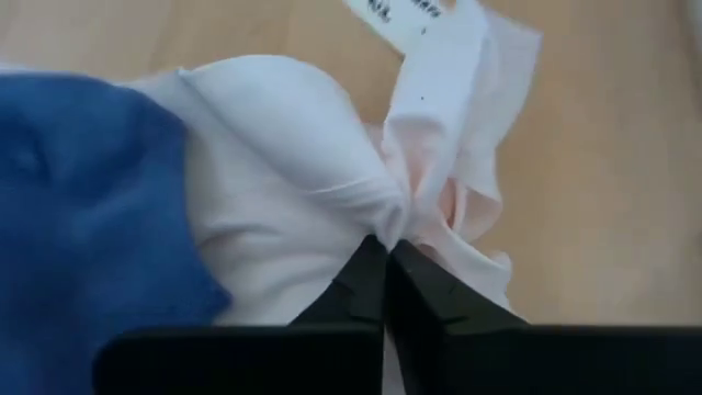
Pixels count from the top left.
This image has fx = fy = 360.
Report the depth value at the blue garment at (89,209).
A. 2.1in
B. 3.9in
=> B
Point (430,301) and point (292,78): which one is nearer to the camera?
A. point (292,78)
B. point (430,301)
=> B
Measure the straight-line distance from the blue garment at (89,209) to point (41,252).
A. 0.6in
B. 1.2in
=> A
